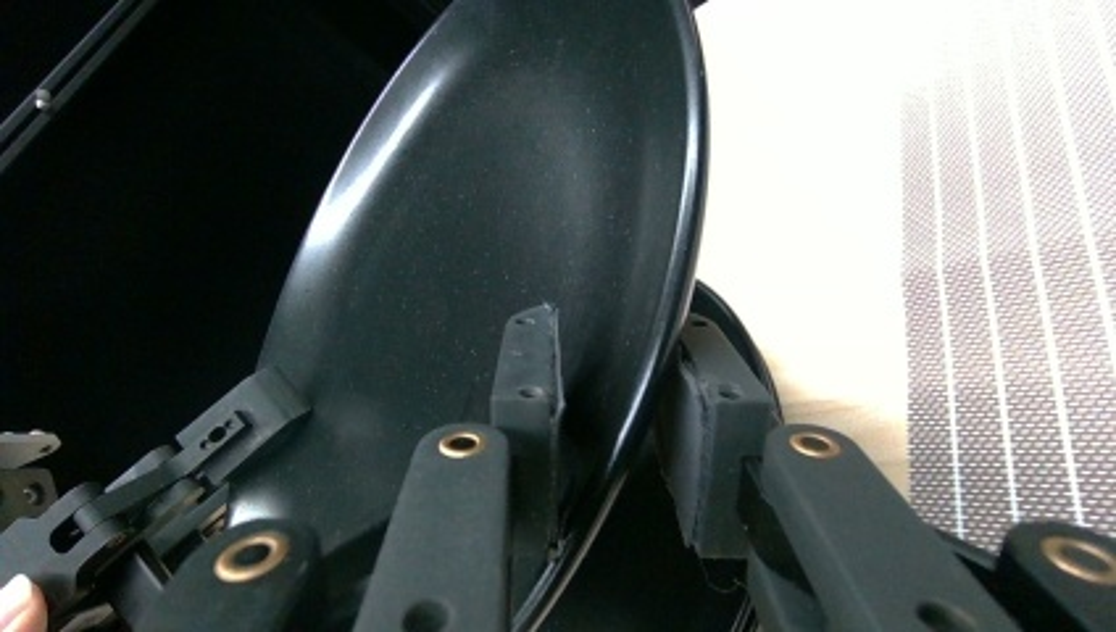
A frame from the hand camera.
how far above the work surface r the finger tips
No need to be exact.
12 cm.
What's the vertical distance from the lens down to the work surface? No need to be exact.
20 cm.
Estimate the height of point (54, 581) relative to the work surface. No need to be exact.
16 cm.
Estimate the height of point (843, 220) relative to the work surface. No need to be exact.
0 cm.
